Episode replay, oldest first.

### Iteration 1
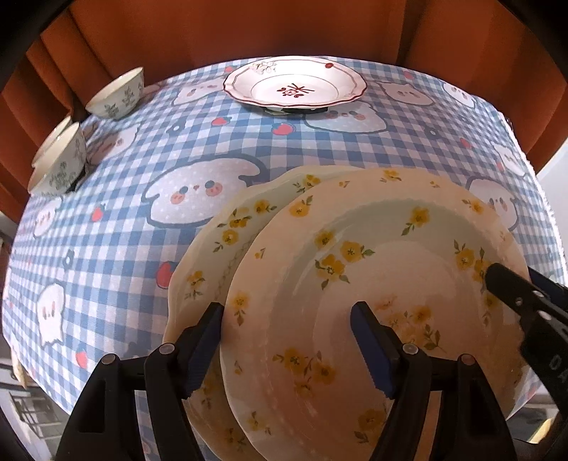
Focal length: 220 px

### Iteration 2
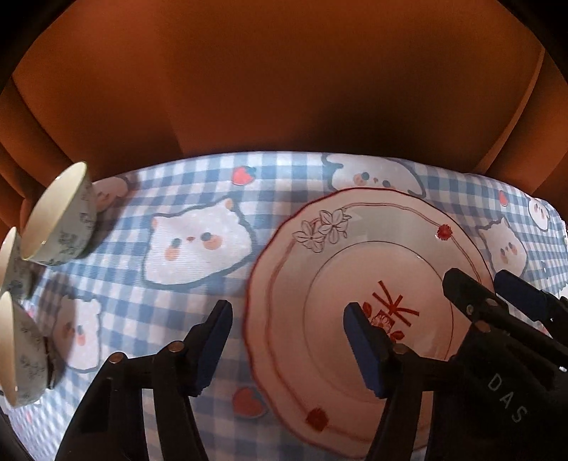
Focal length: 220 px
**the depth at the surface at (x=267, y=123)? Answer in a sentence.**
The camera is separated from the surface at (x=267, y=123) by 0.191 meters.

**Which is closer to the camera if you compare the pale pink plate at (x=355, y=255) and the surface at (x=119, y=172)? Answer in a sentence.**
Weighing the pale pink plate at (x=355, y=255) against the surface at (x=119, y=172) for camera distance, the nearer is the pale pink plate at (x=355, y=255).

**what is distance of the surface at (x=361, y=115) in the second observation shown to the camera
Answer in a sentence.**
The surface at (x=361, y=115) in the second observation shown appears at a camera distance of 0.173 meters.

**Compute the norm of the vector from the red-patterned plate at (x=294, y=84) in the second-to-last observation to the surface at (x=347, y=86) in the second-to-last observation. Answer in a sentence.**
The distance from the red-patterned plate at (x=294, y=84) in the second-to-last observation to the surface at (x=347, y=86) in the second-to-last observation is 0.075 meters.

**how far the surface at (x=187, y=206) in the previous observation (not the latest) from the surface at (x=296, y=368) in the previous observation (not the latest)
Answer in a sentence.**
A straight line from the surface at (x=187, y=206) in the previous observation (not the latest) to the surface at (x=296, y=368) in the previous observation (not the latest) would be 0.155 meters long.

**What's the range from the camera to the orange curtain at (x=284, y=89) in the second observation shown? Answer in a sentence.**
The depth of the orange curtain at (x=284, y=89) in the second observation shown is 0.155 meters.

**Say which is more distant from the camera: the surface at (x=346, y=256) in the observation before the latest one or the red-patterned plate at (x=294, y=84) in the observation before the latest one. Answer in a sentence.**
Of the surface at (x=346, y=256) in the observation before the latest one and the red-patterned plate at (x=294, y=84) in the observation before the latest one, the more remote from the camera is the red-patterned plate at (x=294, y=84) in the observation before the latest one.

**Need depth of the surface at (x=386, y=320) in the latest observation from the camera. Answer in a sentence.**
Looking through the camera, the surface at (x=386, y=320) in the latest observation is about 0.129 meters away.

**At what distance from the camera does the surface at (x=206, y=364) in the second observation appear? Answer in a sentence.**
The camera is separated from the surface at (x=206, y=364) in the second observation by 0.074 meters.

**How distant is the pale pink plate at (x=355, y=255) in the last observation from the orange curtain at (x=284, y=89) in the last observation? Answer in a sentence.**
The orange curtain at (x=284, y=89) in the last observation and the pale pink plate at (x=355, y=255) in the last observation are 0.154 meters apart.

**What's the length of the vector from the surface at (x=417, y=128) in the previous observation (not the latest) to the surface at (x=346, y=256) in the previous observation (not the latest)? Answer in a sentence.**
A string stretched from the surface at (x=417, y=128) in the previous observation (not the latest) to the surface at (x=346, y=256) in the previous observation (not the latest) would measure 0.230 meters.

